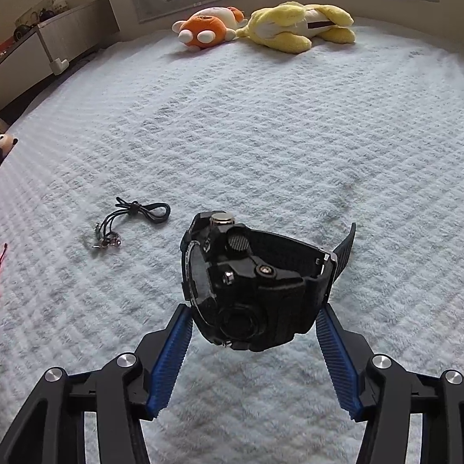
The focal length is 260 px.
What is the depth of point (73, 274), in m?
0.195
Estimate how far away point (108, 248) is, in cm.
20.5
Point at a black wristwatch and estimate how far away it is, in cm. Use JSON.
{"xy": [255, 289], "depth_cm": 9.4}
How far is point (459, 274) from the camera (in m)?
0.164
